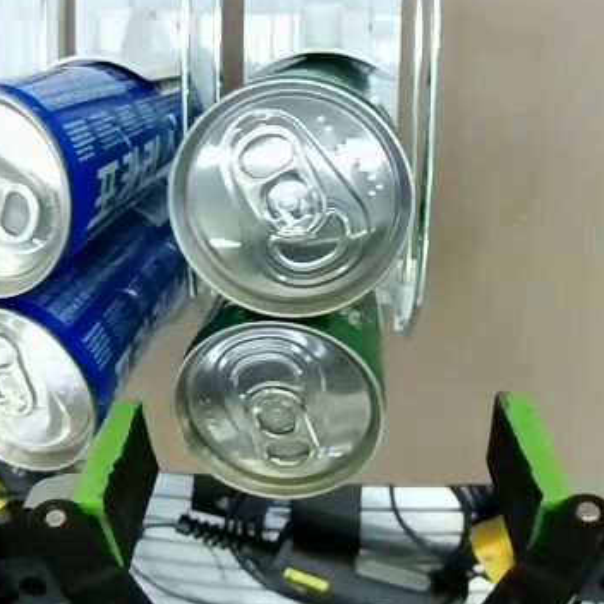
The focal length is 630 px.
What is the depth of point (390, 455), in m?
0.314
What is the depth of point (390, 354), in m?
0.296
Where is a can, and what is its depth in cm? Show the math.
Location: (290, 177)
Endpoints: (250, 84), (332, 310)
Size in the image = √((332 - 250)² + (310 - 84)²) = 240 px
Actual size ≈ 5.1 cm
Distance from the camera = focal length × actual size / size in the image = 630 × 5.1 / 240 = 13.4 cm
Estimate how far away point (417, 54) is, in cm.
25.4
